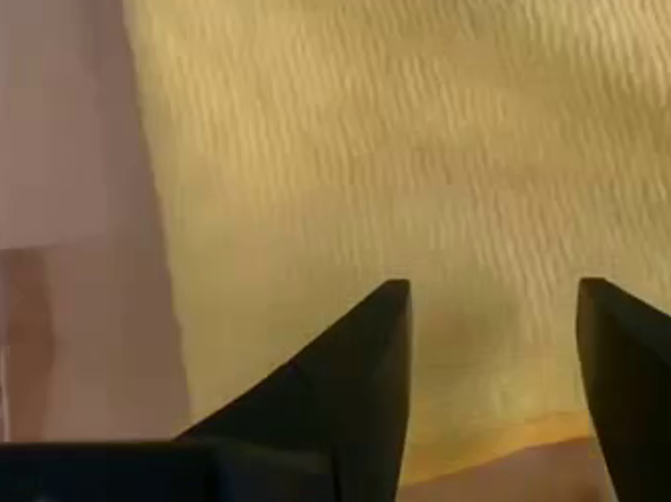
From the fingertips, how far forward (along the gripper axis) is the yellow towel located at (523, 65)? Approximately 2.1 cm.
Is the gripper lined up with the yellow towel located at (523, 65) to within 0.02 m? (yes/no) no
